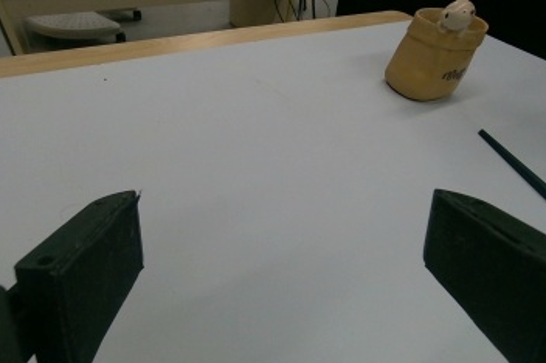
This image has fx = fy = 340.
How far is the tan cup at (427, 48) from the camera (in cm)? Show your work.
Real size: about 7.4 cm
Endpoints: (405, 36), (466, 70)
Size in the image = sqrt((466 - 405)^2 + (70 - 36)^2) = 70 px
Distance = focal length * real size / size in the image = 340 * 7.4 / 70 = 35.9 cm
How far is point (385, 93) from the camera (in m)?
0.381
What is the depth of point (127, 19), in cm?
197.6
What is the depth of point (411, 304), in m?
0.199
